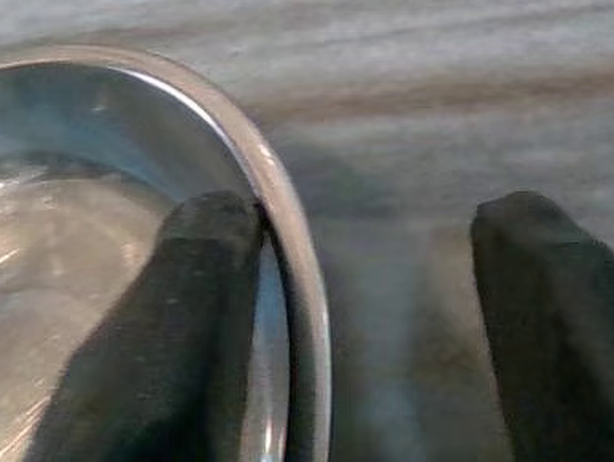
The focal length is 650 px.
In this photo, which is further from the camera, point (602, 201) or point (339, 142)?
point (339, 142)

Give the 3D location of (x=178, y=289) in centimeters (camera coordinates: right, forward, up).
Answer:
(-1.4, 7.1, -0.6)

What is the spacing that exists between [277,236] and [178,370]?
3.3 cm

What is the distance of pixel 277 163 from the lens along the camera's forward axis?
0.097 meters

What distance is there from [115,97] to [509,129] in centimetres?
7.6

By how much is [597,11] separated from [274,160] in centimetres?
7.6

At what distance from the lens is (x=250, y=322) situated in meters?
0.079

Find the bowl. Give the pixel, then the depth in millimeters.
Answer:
(5,282), 151 millimeters

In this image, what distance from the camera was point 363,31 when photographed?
14.4cm

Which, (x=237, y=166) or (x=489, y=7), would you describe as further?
(x=489, y=7)

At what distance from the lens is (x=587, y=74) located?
0.391 feet

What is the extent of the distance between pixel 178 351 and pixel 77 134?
0.306 ft

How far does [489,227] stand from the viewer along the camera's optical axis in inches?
3.79

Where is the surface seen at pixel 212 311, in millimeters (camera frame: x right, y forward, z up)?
(-10, 68, -8)

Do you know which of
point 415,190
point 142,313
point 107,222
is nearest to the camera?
point 142,313

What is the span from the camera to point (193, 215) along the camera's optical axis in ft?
0.290

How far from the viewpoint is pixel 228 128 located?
10.3 centimetres

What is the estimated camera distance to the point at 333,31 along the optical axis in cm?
14.7
